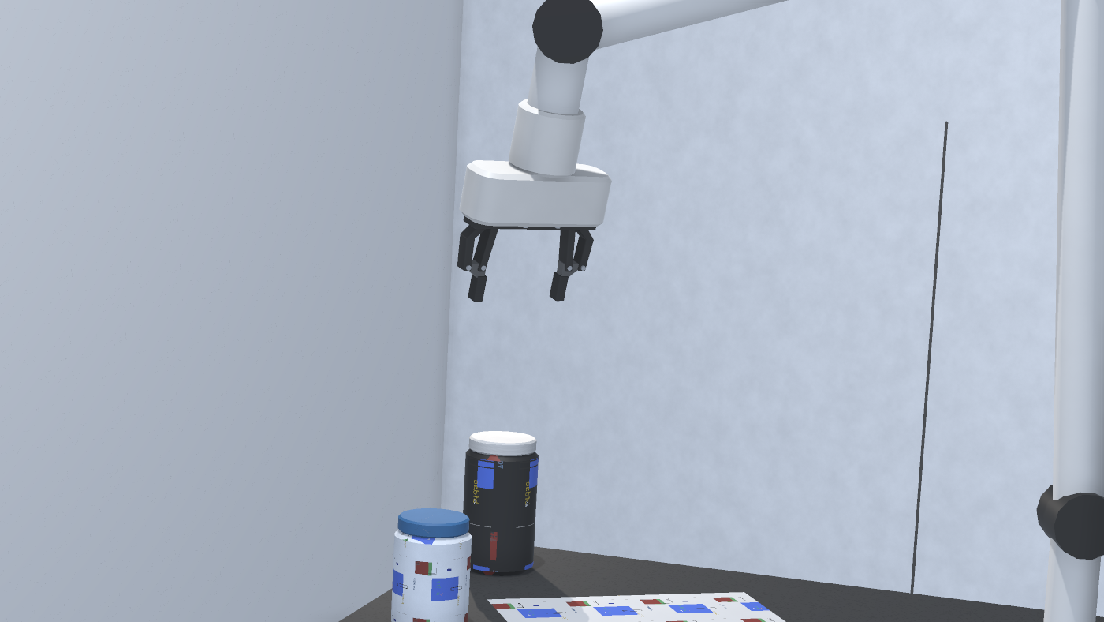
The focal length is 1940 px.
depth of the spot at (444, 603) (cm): 193
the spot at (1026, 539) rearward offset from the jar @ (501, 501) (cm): 216
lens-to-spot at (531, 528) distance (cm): 220
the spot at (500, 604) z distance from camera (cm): 207
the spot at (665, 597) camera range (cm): 213
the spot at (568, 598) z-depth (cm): 211
